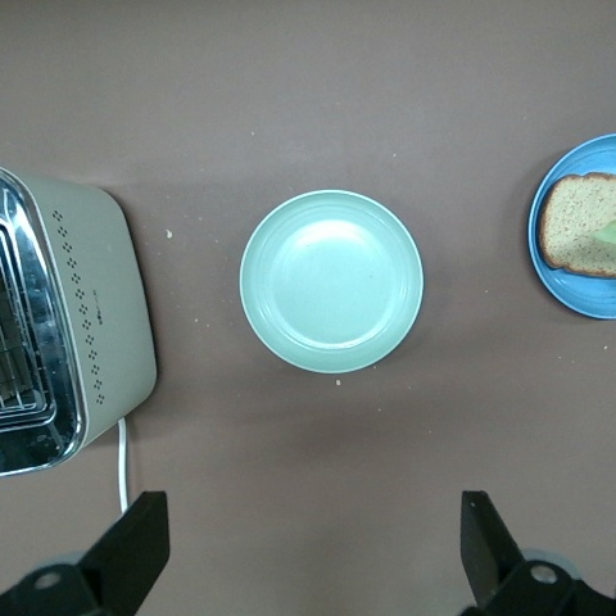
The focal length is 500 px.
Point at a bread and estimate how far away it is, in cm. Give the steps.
Pixel: (581, 204)
Endpoints: (599, 276), (611, 174)
Apparent size = sqrt((611 - 599)^2 + (276 - 174)^2) = 103 px
Physical size ≈ 11.0 cm
Depth = focal length * physical size / apparent size = 500 * 11.0 / 103 = 53.4 cm
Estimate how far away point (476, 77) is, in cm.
53.3
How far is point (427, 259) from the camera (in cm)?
56.1
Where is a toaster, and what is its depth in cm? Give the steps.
Pixel: (37, 279)
Endpoints: (44, 177), (44, 467)
Apparent size = 467 - 177 = 290 px
Physical size ≈ 23.9 cm
Depth = focal length * physical size / apparent size = 500 * 23.9 / 290 = 41.2 cm
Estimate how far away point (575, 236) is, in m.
0.533
